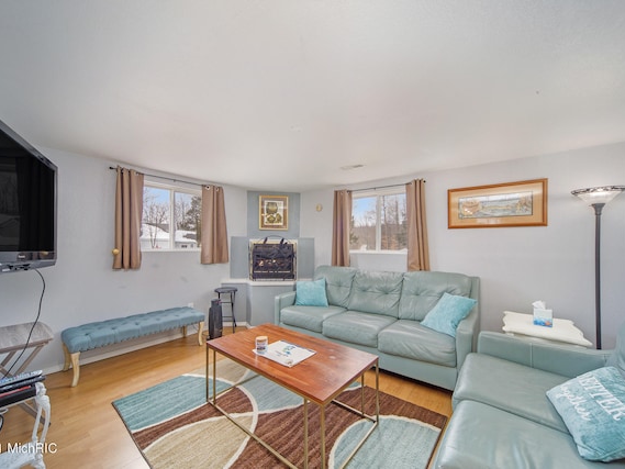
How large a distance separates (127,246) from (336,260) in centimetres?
285

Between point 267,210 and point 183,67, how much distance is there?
3235 mm

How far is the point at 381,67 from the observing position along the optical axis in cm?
140

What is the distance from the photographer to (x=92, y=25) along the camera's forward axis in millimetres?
1149

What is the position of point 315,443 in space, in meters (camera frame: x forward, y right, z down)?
(1.71, 0.03, 1.41)

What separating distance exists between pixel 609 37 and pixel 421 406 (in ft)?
8.48

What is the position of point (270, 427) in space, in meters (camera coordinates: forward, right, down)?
(1.86, -0.30, 1.42)

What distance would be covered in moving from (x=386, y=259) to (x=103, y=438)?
3.43 metres

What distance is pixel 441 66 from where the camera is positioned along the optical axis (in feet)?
4.54

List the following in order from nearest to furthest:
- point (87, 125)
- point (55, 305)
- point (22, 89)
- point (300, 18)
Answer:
point (300, 18) < point (22, 89) < point (87, 125) < point (55, 305)

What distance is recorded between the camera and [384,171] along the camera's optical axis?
135 inches

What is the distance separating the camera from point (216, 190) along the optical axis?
13.3 ft

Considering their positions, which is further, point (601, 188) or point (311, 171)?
point (311, 171)

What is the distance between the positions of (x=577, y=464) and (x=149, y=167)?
433 cm

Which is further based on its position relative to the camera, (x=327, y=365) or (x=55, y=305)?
(x=55, y=305)

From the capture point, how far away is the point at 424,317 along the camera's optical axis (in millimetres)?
2850

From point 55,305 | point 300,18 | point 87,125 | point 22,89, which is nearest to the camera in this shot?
point 300,18

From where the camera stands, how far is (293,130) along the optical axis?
219 cm

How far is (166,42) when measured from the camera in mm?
1239

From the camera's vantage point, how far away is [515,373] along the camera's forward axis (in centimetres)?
167

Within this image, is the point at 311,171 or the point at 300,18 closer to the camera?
the point at 300,18

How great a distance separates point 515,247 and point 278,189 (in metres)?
3.50

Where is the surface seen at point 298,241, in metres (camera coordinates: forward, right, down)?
(4.46, -0.24, 0.12)
